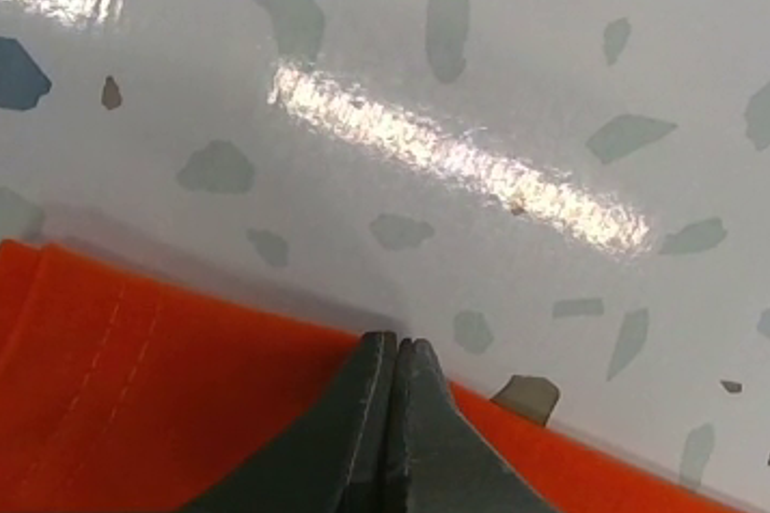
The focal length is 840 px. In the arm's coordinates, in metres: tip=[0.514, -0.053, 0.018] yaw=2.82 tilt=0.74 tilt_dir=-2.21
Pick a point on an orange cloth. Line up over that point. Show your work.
Orange cloth: pixel (100, 391)
Where the gripper would land: (389, 345)
Offset right in the image: about -0.049 m
Offset up in the image: about -0.004 m
Image right, in the arm's axes = (cos(yaw), sin(yaw)) = (cos(2.82), sin(2.82)) = (-0.949, 0.316)
Image up, in the arm's axes = (-sin(yaw), cos(yaw)) = (-0.316, -0.949)
Move = offset right * image right + offset up * image up = -0.049 * (-0.949, 0.316) + (-0.004) * (-0.316, -0.949) = (0.048, -0.012) m
Target = tip + move = (0.514, -0.053) + (0.048, -0.012) = (0.562, -0.065) m
Length of the move = sqrt(0.048^2 + (-0.012)^2) = 0.049 m
Lined up before the move (within 0.02 m)? 0.049 >= 0.02, so no
